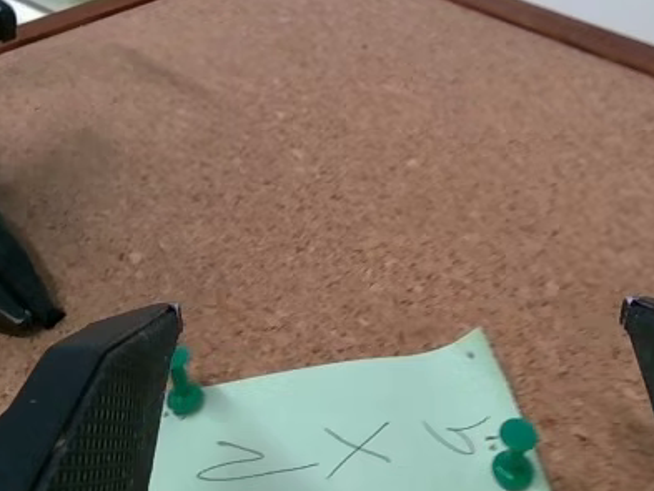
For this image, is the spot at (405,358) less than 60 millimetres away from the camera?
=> no
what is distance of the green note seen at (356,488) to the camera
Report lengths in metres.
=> 0.124
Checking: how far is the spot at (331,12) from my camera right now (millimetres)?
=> 286
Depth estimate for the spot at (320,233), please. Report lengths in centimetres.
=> 17.9
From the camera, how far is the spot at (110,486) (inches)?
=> 2.9
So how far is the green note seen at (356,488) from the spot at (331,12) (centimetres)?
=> 21.9
